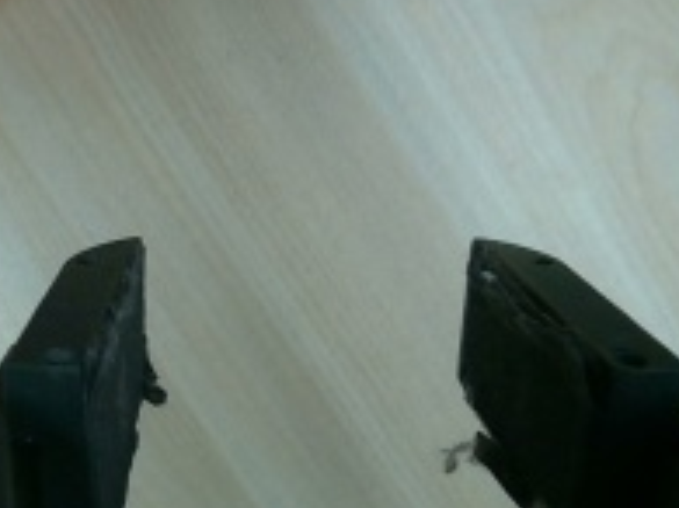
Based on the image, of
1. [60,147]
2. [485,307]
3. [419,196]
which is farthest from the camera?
[419,196]

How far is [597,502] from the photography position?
0.08 m

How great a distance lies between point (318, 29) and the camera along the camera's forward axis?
0.631 ft

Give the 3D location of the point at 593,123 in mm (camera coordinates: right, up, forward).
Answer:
(66, 35, 211)

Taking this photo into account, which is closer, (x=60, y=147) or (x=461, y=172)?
(x=60, y=147)

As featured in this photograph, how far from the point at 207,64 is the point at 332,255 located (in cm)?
5.7

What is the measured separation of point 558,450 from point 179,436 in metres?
0.12

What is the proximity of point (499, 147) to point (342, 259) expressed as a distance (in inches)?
2.01

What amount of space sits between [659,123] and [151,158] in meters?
0.14

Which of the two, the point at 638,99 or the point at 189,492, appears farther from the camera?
the point at 638,99

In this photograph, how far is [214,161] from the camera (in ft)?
0.61

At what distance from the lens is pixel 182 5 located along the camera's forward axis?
0.18 meters

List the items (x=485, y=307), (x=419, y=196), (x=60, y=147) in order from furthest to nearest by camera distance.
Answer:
(x=419, y=196), (x=60, y=147), (x=485, y=307)

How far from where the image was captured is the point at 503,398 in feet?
0.30

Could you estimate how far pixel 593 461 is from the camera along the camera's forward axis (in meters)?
0.07

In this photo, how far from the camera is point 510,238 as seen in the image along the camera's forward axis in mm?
204

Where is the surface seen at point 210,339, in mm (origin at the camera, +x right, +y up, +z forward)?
(-32, -21, 183)

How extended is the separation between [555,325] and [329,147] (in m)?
0.12

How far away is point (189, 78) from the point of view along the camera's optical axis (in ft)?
0.60

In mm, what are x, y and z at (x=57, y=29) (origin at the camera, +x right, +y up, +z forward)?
(-68, 55, 176)

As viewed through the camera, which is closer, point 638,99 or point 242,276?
point 242,276

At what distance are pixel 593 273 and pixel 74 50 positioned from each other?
0.14 metres

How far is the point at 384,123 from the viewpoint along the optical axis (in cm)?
19.6
